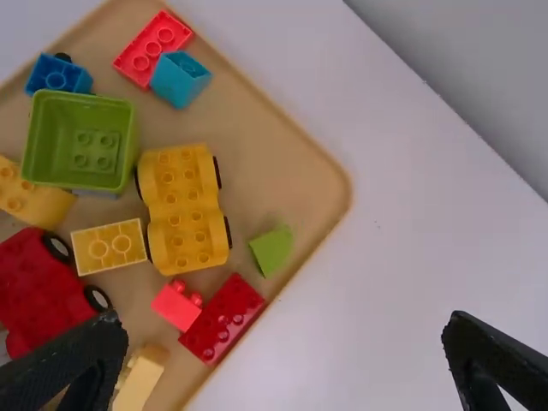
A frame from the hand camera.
Check whether the dark red brick near (223,318) lies at a greater depth than pixel (378,70). (Y/N)
=> N
how far away is the yellow brick near (109,247) from the camera in this shot
No need to be exact. Don't use digits.
=> Twenty-four centimetres
The small red brick near (178,304): more than 13 centimetres from the lens or not? (Y/N)
=> Y
What is the depth value of pixel (42,50)? No need to be exact. Don't use digits.
=> Twenty-seven centimetres
How far would I have to move to get from the dark red brick near (223,318) to the small red brick near (178,304) in a straight line? No need to be exact. Don't use digits.
=> Four centimetres
Say the depth of pixel (219,71). No need to be exact. Don't use digits.
=> Twenty-nine centimetres
Tell me if pixel (219,205) is beyond 70 centimetres from the camera. (Y/N)
=> N
Now find how far the yellow brick near (109,247) is from pixel (41,65). No need to be exact. Don't use digits.
=> Fourteen centimetres
